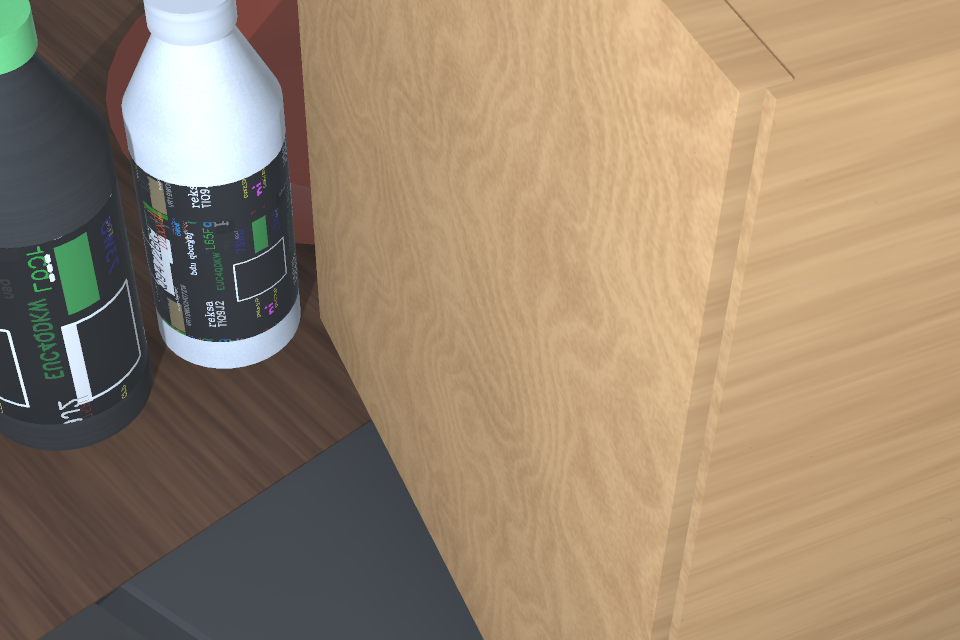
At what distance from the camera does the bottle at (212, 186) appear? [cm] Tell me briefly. Estimated at 58.7 centimetres.
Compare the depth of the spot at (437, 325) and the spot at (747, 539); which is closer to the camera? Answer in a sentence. The spot at (747, 539) is closer.
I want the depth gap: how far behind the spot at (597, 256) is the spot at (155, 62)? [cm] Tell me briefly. 19.2 centimetres more distance.
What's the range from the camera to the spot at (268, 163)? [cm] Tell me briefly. Depth: 59.5 centimetres.
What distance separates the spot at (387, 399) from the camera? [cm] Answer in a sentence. It's roughly 60.5 centimetres from the lens.
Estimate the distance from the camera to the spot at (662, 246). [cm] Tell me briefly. Roughly 34.2 centimetres from the viewpoint.
